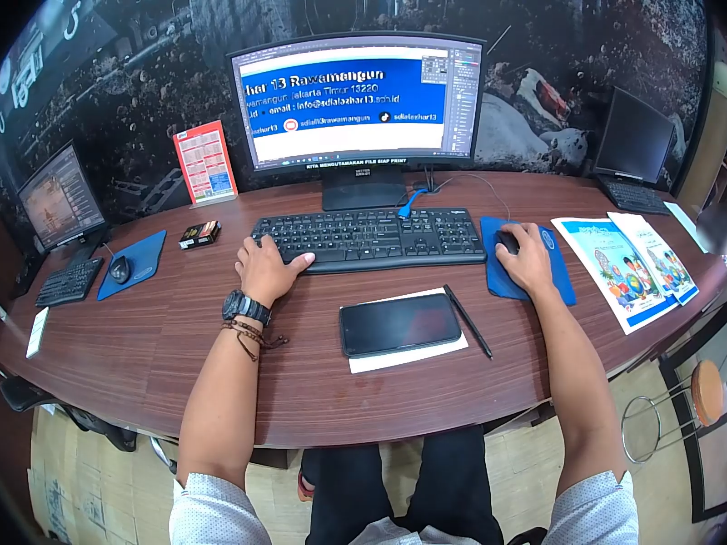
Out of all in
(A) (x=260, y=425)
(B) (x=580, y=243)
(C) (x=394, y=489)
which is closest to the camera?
(A) (x=260, y=425)

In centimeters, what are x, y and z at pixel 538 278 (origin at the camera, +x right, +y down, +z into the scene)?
(26.8, 0.9, 36.9)

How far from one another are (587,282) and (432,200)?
0.378 metres

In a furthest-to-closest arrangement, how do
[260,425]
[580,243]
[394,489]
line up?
[394,489]
[580,243]
[260,425]

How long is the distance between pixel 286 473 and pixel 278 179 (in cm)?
101.3

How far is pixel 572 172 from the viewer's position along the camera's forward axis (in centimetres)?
74.0

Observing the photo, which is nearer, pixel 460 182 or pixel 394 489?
pixel 460 182

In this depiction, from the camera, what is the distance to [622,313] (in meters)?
0.351

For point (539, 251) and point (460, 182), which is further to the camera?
point (460, 182)

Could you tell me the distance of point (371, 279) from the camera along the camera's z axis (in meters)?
0.446

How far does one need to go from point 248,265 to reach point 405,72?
44.4cm

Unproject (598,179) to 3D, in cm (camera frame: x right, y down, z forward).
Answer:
(78.3, -31.7, 64.7)

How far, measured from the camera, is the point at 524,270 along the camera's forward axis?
0.384 metres

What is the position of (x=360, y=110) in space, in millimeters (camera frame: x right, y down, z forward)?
(-9, -320, 485)

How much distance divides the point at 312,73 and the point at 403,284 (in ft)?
1.399

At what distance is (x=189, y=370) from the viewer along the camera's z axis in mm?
351

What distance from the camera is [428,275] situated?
442 mm

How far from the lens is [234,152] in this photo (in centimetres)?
62.4

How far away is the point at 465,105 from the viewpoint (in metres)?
0.473

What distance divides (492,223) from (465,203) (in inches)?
3.29

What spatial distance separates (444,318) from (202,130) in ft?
2.284

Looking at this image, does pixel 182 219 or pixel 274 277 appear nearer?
pixel 274 277

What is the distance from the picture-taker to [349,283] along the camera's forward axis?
17.58 inches
